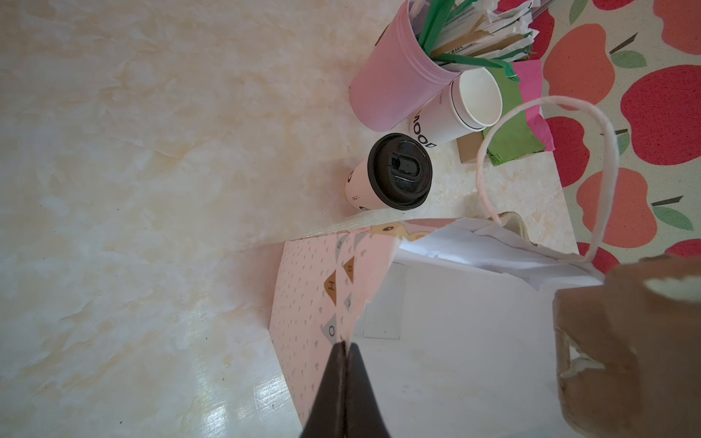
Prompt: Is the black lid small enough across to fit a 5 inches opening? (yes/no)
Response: yes

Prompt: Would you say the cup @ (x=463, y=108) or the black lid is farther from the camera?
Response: the cup

